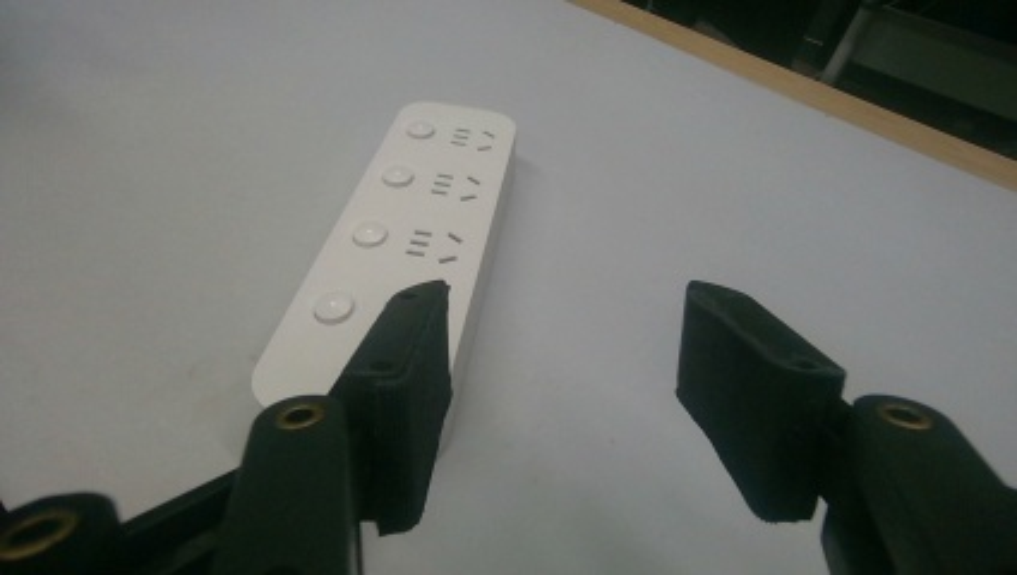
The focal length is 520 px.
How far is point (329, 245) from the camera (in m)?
0.222
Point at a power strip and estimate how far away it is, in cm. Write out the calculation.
Location: (413, 233)
Edges: (324, 246), (483, 282)
Span in the image = sqrt((483 - 324)^2 + (282 - 246)^2) = 163 px
Actual span ≈ 7.0 cm
Distance = focal length * actual span / span in the image = 520 * 7.0 / 163 = 22.3 cm
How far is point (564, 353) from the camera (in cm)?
23.7
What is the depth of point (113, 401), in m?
0.200
